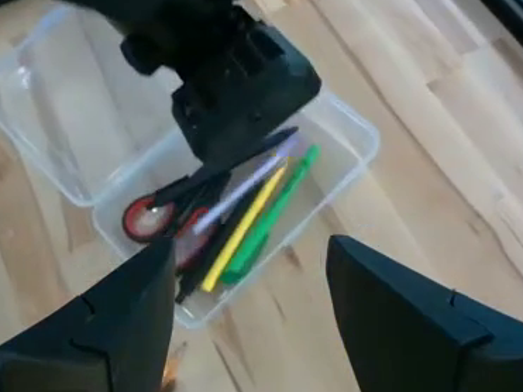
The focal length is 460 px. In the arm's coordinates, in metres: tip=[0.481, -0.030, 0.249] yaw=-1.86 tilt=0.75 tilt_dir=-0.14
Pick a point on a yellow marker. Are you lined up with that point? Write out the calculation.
Yellow marker: pixel (271, 184)
Where the gripper would land, going straight down: (279, 335)
Gap right in the picture ≈ 0.000 m
Gap up in the picture ≈ 0.117 m
Picture right, in the arm's axes = (cos(yaw), sin(yaw)) = (cos(-1.86), sin(-1.86)) = (-0.285, -0.958)
Picture up, in the arm's axes = (-sin(yaw), cos(yaw)) = (0.958, -0.285)
Move = gap right × picture right + gap up × picture up = 0.000 × (-0.285, -0.958) + 0.117 × (0.958, -0.285) = (0.112, -0.033) m
Goal = tip + move = (0.481, -0.030) + (0.112, -0.033) = (0.593, -0.063) m
Length of the move = √(0.112² + (-0.033)²) = 0.117 m
Lined up (within 0.02 m)? 0.117 ≥ 0.02, so no
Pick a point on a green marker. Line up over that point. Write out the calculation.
Green marker: pixel (240, 264)
Where the gripper would land, going straight down: (279, 335)
Gap right in the picture ≈ -0.027 m
Gap up in the picture ≈ 0.051 m
Picture right, in the arm's axes = (cos(yaw), sin(yaw)) = (cos(-1.86), sin(-1.86)) = (-0.285, -0.958)
Picture up, in the arm's axes = (-sin(yaw), cos(yaw)) = (0.958, -0.285)
Move = gap right × picture right + gap up × picture up = -0.027 × (-0.285, -0.958) + 0.051 × (0.958, -0.285) = (0.057, 0.011) m
Goal = tip + move = (0.481, -0.030) + (0.057, 0.011) = (0.538, -0.019) m
Length of the move = √(0.057² + 0.011²) = 0.058 m
Lined up before the move (within 0.02 m)? 0.058 ≥ 0.02, so no
